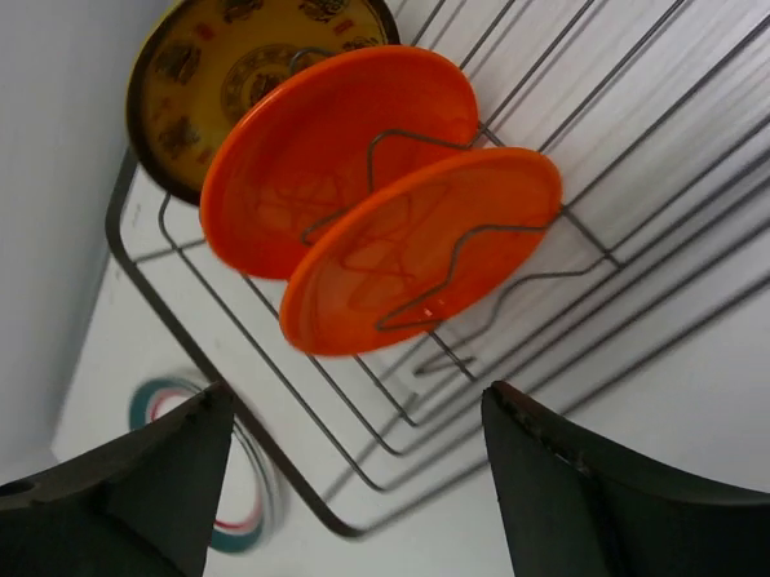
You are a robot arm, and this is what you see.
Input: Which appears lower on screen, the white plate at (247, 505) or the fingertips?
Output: The white plate at (247, 505)
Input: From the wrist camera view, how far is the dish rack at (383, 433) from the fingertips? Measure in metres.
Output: 0.252 m
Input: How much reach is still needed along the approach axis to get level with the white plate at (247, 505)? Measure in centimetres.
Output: 11.3 cm
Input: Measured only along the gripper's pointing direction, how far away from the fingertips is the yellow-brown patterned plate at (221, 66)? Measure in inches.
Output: 6.7 in
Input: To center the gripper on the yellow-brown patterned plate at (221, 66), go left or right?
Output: Left
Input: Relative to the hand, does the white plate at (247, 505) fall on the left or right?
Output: Left
